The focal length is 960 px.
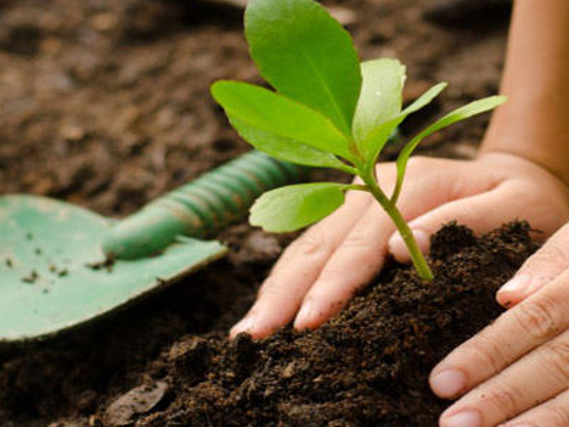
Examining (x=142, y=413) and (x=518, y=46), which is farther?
(x=518, y=46)

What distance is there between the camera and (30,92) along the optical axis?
2.60 metres

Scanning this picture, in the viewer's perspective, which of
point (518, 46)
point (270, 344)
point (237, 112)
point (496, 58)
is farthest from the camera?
point (496, 58)

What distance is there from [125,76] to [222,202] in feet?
3.29

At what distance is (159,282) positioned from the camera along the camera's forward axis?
1.52 meters

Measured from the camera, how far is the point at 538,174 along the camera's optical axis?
1531 mm

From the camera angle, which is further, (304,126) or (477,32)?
(477,32)

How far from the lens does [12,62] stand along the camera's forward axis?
9.11 ft

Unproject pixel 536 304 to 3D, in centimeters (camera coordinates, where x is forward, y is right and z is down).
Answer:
(122, 33, 12)

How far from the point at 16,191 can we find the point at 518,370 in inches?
53.2

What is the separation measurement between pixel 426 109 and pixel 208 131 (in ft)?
1.63

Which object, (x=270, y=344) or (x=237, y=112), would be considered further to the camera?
(x=270, y=344)

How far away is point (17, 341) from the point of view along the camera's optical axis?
155cm

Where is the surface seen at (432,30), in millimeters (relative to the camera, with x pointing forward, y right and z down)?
(2488, 388, -481)

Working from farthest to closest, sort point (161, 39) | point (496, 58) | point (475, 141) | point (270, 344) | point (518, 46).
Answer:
1. point (161, 39)
2. point (496, 58)
3. point (475, 141)
4. point (518, 46)
5. point (270, 344)

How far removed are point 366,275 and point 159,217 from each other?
0.43m

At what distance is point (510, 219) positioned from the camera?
1.44m

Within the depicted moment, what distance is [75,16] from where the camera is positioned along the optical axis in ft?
9.55

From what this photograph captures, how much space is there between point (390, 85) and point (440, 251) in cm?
29

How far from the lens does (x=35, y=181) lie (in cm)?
221

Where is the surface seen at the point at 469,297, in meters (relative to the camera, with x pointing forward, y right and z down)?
(1.28, 0.25, 0.11)

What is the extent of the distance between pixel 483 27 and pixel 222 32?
0.71m

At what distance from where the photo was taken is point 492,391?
1193 millimetres
